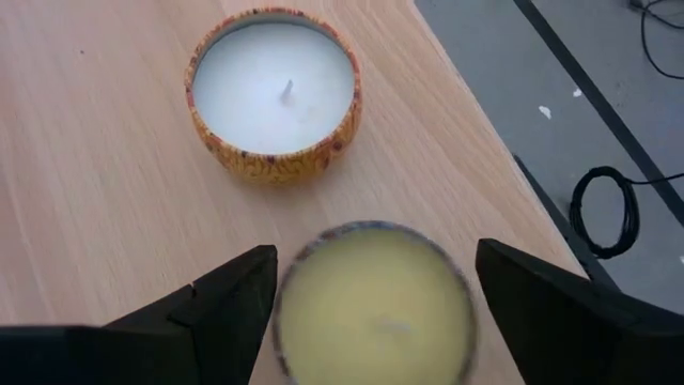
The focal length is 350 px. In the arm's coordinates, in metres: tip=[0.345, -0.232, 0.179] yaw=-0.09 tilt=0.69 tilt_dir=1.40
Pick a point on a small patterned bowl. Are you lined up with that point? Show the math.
Small patterned bowl: at (281, 169)
Going straight down, the gripper lands at: (363, 265)
Error right in the picture ~ -0.032 m
Error up in the picture ~ 0.027 m
Picture right, in the arm's axes = (cos(yaw), sin(yaw)) = (cos(-0.09), sin(-0.09)) = (0.996, -0.090)
Picture up, in the arm's axes = (-sin(yaw), cos(yaw)) = (0.090, 0.996)
Move = error right * picture right + error up * picture up = -0.032 * (0.996, -0.090) + 0.027 * (0.090, 0.996) = (-0.029, 0.030) m
Target = tip + move = (0.345, -0.232) + (-0.029, 0.030) = (0.316, -0.202) m
Length of the move = sqrt((-0.029)**2 + 0.030**2) = 0.042 m
Lined up (within 0.02 m)? 0.042 >= 0.02, so no
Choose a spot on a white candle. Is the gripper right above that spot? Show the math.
White candle: at (274, 76)
Going straight down, the gripper lands at: (363, 265)
Error right in the picture ~ -0.035 m
Error up in the picture ~ 0.059 m
Picture right, in the arm's axes = (cos(yaw), sin(yaw)) = (cos(-0.09), sin(-0.09)) = (0.996, -0.090)
Picture up, in the arm's axes = (-sin(yaw), cos(yaw)) = (0.090, 0.996)
Move = error right * picture right + error up * picture up = -0.035 * (0.996, -0.090) + 0.059 * (0.090, 0.996) = (-0.030, 0.062) m
Target = tip + move = (0.345, -0.232) + (-0.030, 0.062) = (0.315, -0.170) m
Length of the move = sqrt((-0.030)**2 + 0.062**2) = 0.069 m
Lined up (within 0.02 m)? 0.069 >= 0.02, so no
